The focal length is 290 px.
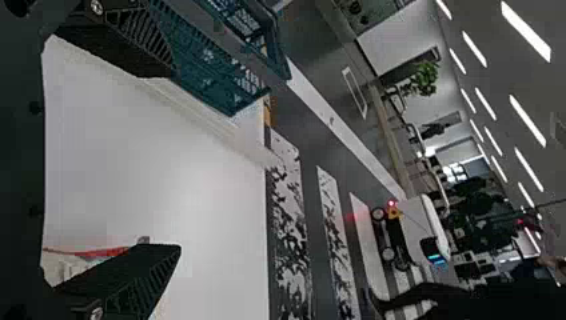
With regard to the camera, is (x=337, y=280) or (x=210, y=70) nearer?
(x=210, y=70)

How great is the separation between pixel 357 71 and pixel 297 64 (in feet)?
14.45

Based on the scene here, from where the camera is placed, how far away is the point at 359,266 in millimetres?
2805

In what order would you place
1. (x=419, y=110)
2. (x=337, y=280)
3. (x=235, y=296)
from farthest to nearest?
(x=419, y=110)
(x=337, y=280)
(x=235, y=296)

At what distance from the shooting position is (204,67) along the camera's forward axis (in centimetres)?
50.1

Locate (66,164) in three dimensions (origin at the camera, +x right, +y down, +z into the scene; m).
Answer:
(-0.255, 0.007, 0.331)

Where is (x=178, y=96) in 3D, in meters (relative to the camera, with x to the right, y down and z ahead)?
(-0.186, -0.106, 0.492)

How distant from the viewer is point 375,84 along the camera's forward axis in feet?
29.94

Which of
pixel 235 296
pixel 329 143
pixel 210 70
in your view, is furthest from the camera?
pixel 329 143

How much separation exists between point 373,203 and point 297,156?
6.248 feet

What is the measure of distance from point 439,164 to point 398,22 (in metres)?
5.98

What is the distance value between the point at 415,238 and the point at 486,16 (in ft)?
15.41

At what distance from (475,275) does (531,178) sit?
2.76 metres

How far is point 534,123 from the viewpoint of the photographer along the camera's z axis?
540.8cm

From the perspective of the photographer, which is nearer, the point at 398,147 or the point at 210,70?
the point at 210,70

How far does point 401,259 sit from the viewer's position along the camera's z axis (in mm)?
3399

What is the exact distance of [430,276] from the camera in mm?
5168

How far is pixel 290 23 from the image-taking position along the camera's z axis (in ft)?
13.78

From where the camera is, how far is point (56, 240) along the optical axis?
0.29 metres

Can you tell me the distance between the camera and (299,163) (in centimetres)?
259.4

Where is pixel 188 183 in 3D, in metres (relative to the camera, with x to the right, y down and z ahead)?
(-0.160, 0.040, 0.471)

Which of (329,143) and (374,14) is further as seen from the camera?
(374,14)

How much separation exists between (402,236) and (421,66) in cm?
628.7
